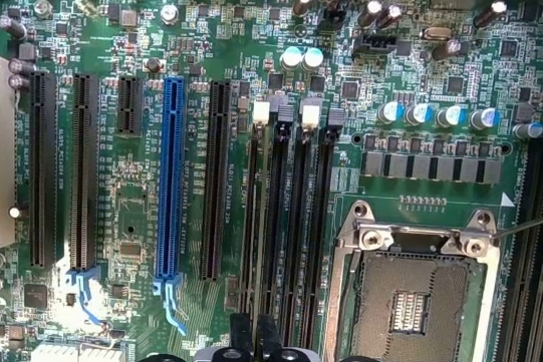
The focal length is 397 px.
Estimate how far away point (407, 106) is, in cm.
17.7
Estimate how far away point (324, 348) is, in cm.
19.2
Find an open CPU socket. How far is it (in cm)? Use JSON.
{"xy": [412, 312], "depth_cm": 18.8}
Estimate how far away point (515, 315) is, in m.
0.19
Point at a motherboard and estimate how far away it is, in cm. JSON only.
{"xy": [142, 231], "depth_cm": 19.2}
